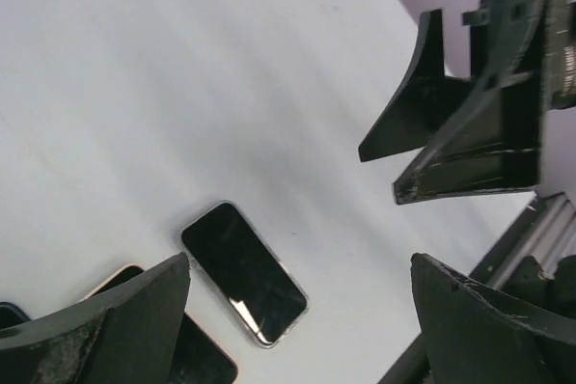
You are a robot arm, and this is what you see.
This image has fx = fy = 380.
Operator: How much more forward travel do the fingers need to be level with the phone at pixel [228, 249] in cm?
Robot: 15cm.
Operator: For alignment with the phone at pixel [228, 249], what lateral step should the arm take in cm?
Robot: Left 8cm.
